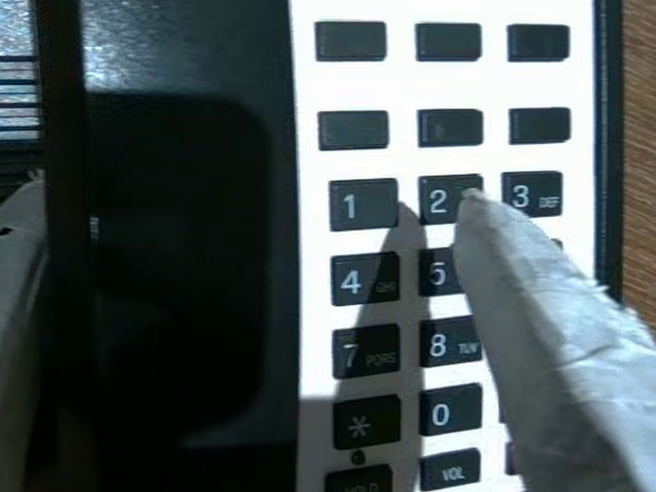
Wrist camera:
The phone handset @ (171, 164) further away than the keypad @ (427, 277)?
no
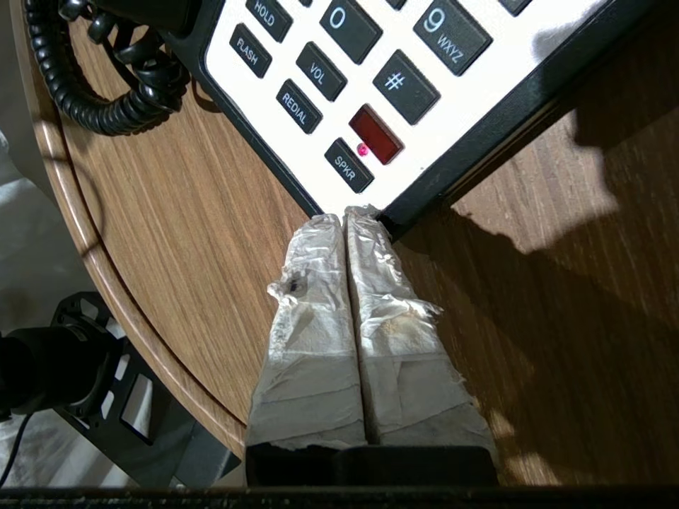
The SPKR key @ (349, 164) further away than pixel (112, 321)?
no
